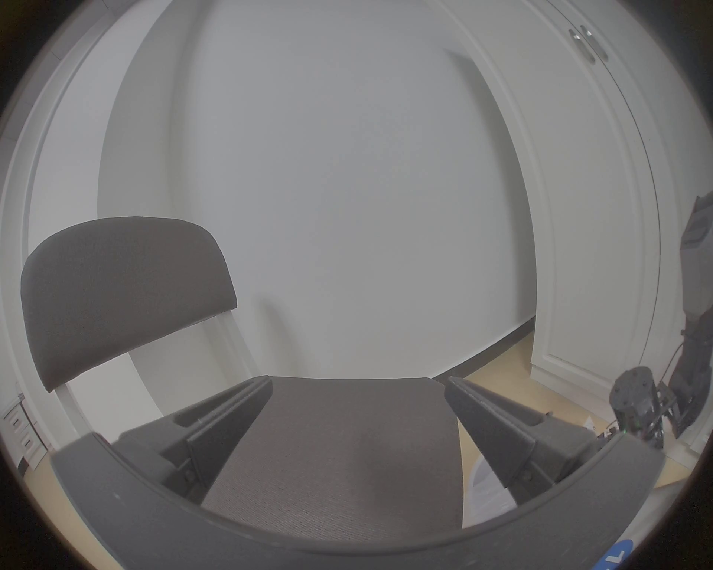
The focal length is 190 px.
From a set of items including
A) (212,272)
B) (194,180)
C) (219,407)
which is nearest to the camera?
(219,407)

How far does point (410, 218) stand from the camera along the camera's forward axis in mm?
584

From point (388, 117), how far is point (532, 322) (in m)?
1.199

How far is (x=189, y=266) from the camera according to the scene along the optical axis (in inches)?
10.45

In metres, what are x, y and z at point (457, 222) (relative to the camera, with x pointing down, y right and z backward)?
(-0.227, 0.357, -0.625)

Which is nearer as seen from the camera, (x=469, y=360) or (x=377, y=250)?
(x=377, y=250)

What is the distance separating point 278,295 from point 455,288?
1.967ft

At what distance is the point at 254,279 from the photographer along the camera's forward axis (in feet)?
1.654

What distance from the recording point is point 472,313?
0.695 metres

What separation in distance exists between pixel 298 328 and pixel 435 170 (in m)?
0.694

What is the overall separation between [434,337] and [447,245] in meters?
0.336

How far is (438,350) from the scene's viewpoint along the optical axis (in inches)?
26.75

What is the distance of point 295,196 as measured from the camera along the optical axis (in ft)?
1.639

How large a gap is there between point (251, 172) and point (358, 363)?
68.0 centimetres

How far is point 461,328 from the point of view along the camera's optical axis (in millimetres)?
692

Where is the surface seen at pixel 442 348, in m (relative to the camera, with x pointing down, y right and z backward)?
(0.241, 0.325, -0.683)

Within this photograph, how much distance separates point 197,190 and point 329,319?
562mm

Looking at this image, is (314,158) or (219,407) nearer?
(219,407)

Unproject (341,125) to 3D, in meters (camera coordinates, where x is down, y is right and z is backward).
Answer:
(-0.503, -0.052, -0.494)

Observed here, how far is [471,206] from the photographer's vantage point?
0.631 metres

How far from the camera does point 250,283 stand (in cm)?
50.2

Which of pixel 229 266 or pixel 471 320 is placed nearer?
pixel 229 266

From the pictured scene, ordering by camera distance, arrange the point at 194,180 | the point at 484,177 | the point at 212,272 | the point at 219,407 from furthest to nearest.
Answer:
the point at 484,177 → the point at 194,180 → the point at 212,272 → the point at 219,407
